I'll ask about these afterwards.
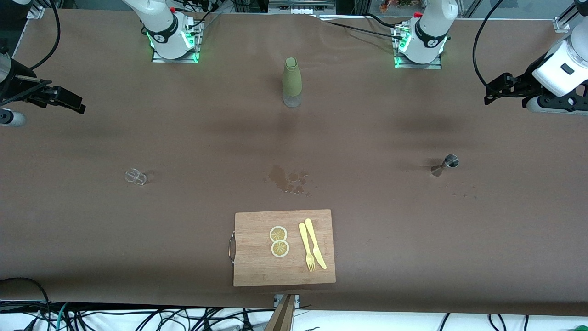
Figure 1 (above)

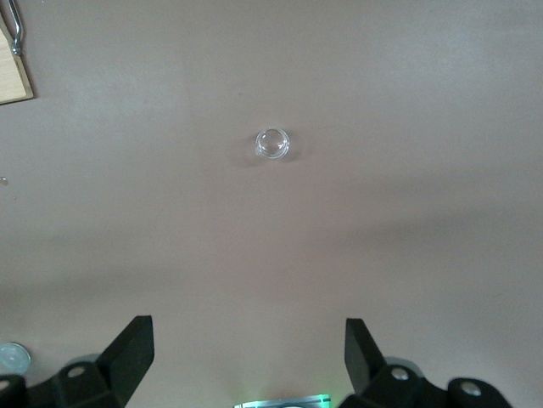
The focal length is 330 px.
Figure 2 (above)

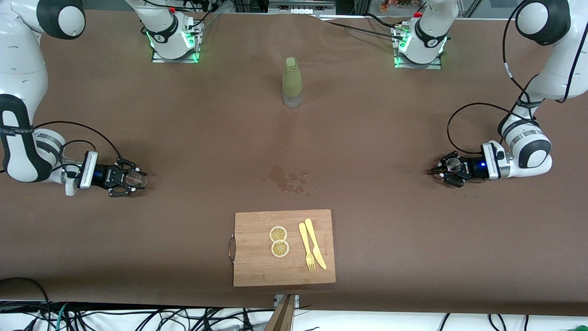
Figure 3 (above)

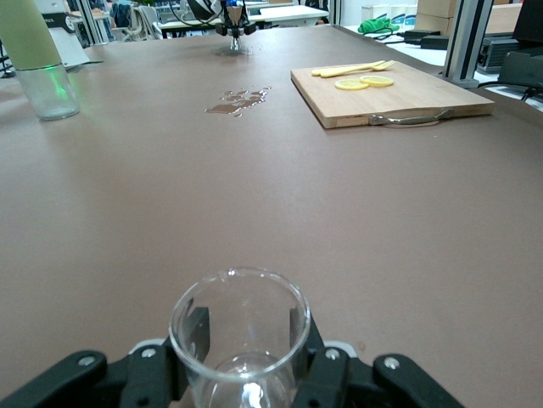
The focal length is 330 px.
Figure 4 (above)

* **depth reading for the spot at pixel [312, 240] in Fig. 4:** 25 cm
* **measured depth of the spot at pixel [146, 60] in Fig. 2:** 50 cm
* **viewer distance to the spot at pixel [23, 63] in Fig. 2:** 50 cm
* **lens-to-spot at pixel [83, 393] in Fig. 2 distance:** 9 cm
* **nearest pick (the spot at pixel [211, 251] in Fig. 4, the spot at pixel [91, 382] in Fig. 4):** the spot at pixel [91, 382] in Fig. 4
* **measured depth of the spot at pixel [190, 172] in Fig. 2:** 54 cm
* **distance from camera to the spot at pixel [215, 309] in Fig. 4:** 15 cm
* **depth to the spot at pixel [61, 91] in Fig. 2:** 51 cm
